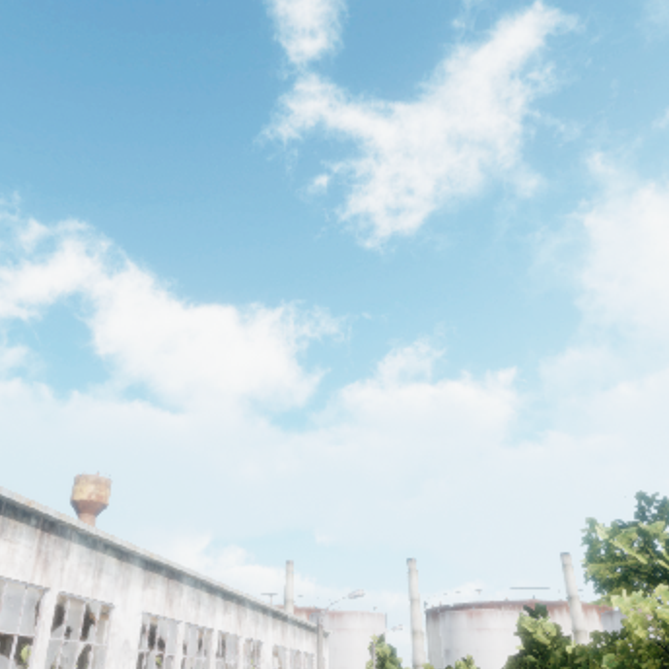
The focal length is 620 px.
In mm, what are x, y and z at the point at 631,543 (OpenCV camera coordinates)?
(7293, 5331, 16120)

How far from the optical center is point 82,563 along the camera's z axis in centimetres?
1956

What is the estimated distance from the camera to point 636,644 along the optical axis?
15.6 meters

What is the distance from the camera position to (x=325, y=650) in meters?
52.0

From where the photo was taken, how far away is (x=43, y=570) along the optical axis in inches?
693

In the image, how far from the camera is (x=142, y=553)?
2271cm

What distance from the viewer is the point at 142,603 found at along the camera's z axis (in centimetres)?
2306

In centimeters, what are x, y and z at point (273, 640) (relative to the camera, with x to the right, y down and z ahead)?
(-410, 1953, 3832)

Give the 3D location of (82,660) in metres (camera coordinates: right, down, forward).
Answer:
(-18.56, 23.93, 42.91)

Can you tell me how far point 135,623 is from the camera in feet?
73.2

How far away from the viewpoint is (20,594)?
805 inches

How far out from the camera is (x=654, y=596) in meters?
16.1
